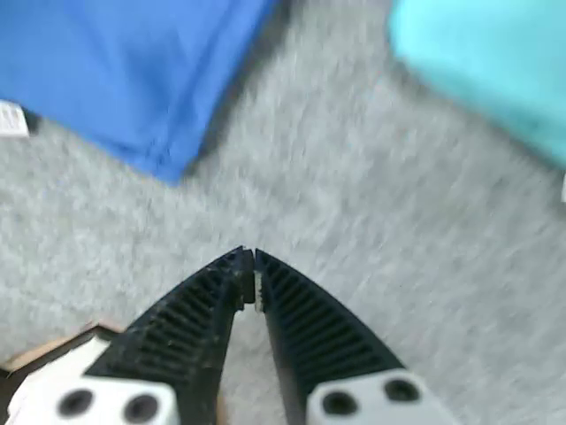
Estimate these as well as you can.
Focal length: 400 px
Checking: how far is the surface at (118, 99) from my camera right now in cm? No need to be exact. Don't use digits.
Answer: Sixteen centimetres
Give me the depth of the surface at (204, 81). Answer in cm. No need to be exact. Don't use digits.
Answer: Sixteen centimetres
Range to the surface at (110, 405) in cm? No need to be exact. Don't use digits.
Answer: Seven centimetres
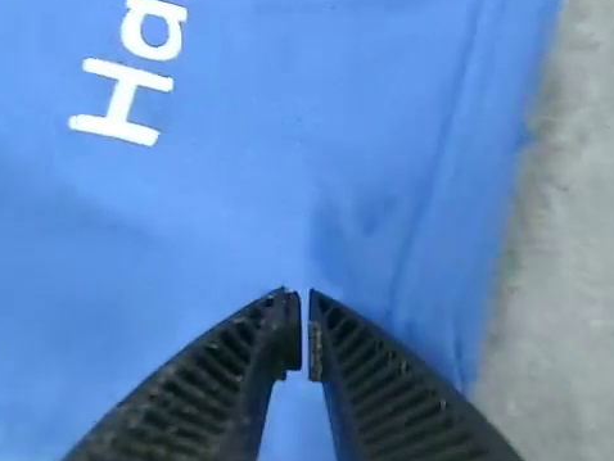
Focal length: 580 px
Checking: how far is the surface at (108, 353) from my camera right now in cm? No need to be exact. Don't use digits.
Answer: Sixteen centimetres
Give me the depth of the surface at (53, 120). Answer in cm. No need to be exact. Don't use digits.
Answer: Fifteen centimetres
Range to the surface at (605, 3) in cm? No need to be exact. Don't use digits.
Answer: Eighteen centimetres
